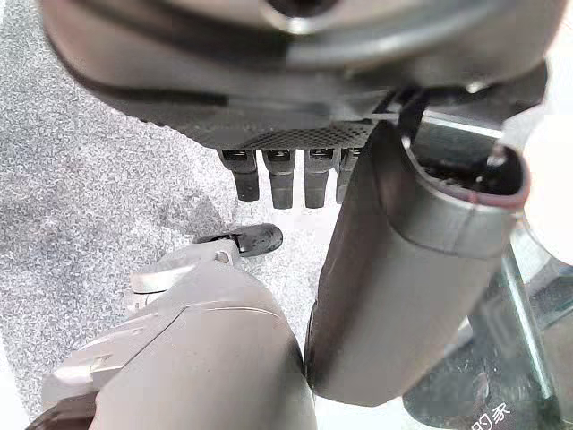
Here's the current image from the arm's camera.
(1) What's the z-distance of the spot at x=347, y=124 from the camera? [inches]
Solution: Roughly 3.0 inches from the viewpoint.
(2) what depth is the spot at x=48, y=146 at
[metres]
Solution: Its depth is about 0.513 metres.
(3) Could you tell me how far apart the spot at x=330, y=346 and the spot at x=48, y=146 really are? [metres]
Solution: Best guess: 0.676 metres.
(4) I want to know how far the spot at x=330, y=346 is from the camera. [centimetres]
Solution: The camera is 7.6 centimetres from the spot at x=330, y=346.
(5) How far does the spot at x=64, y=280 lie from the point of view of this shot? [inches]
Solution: It's about 20.4 inches away.
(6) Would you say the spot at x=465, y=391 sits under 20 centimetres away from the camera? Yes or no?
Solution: No.
